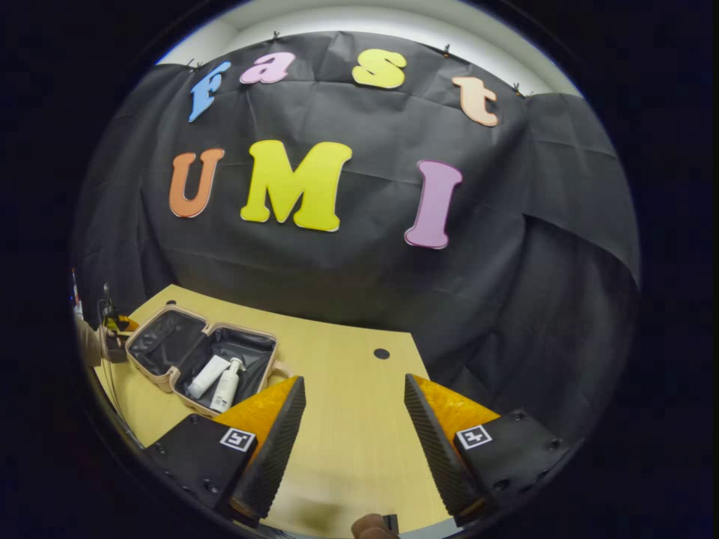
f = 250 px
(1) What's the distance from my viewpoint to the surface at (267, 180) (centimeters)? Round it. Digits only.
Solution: 73
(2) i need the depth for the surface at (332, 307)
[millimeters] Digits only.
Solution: 878
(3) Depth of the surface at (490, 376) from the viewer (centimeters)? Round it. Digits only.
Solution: 93
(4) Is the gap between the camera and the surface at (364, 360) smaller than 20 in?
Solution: no
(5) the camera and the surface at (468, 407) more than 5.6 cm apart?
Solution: yes
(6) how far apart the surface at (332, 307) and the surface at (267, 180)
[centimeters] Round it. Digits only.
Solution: 56
